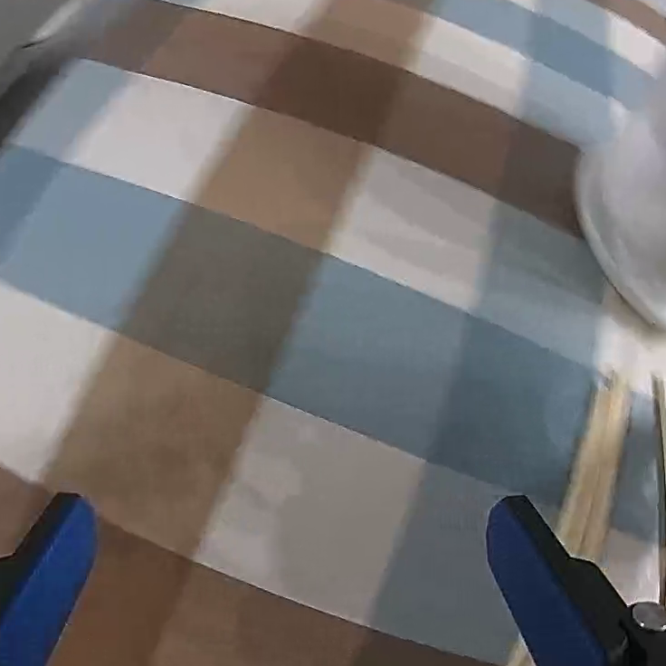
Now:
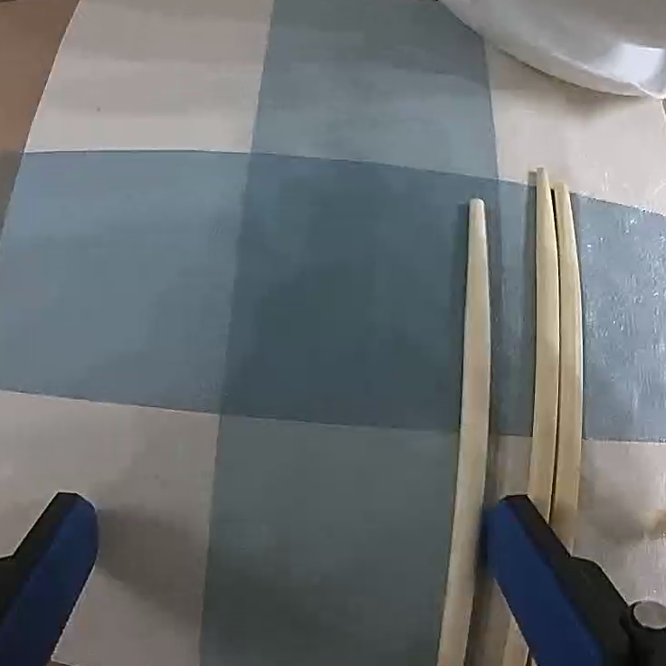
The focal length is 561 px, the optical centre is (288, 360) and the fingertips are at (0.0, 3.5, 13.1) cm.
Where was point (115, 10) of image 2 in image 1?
[390, 170]
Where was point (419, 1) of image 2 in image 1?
[575, 239]
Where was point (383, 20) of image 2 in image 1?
[553, 246]
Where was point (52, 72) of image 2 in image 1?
[344, 199]
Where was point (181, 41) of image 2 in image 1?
[434, 217]
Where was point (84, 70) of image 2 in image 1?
[369, 209]
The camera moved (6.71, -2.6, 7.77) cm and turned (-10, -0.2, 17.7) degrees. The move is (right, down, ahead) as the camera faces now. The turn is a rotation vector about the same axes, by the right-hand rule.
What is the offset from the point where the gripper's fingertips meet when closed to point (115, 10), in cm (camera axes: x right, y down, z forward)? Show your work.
In image 1: (390, 170)
Lens distortion: too large to triangulate
Depth by eye: about 14.1 cm
Right of the camera: about -5.3 cm
Down from the camera: about -10.7 cm
From the fingertips = (right, down, depth) - fingertips = (-5.3, -10.7, 14.1) - (0.0, 3.5, 13.1) = (-5.3, -14.2, 1.0) cm
Between the fingers? no
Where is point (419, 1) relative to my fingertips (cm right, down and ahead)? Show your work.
In image 1: (575, 239)
Lens distortion: too large to triangulate
Depth by eye: about 14.1 cm
Right of the camera: about 4.0 cm
Down from the camera: about -10.9 cm
From the fingertips = (right, down, depth) - fingertips = (4.0, -10.9, 14.1) - (0.0, 3.5, 13.1) = (4.0, -14.4, 1.0) cm
Between the fingers? no
